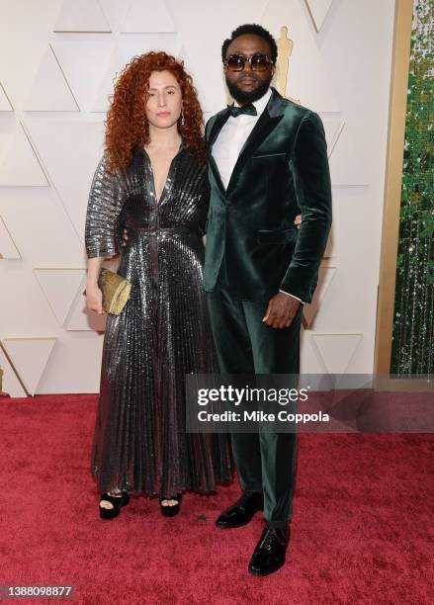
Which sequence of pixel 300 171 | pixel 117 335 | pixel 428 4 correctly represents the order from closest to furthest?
pixel 300 171 < pixel 117 335 < pixel 428 4

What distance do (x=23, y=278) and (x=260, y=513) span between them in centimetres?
210

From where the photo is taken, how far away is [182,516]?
8.12ft

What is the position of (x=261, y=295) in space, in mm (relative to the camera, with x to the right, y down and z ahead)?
(151, -25, 2080)

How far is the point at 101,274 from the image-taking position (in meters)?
2.37

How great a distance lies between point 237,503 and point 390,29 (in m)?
2.71

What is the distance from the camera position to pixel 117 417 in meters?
2.37

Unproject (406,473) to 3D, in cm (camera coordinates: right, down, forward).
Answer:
(89, 80, 288)

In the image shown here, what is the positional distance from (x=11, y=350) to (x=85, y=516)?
1.63 m

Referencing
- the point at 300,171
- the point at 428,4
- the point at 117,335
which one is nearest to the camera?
the point at 300,171

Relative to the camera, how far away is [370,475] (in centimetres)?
284

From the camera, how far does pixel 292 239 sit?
6.79 ft

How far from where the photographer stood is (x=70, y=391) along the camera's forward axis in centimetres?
389

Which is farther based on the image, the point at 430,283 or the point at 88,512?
the point at 430,283

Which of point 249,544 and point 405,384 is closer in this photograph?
point 249,544

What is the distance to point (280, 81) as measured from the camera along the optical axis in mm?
3496

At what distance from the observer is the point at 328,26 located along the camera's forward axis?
348cm

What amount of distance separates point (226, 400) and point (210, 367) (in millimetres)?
154

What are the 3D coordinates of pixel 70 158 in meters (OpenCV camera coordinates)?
(-0.85, -0.84, 3.57)

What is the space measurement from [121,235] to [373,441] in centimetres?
177

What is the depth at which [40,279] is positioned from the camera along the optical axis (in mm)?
3723

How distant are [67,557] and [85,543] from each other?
101 millimetres
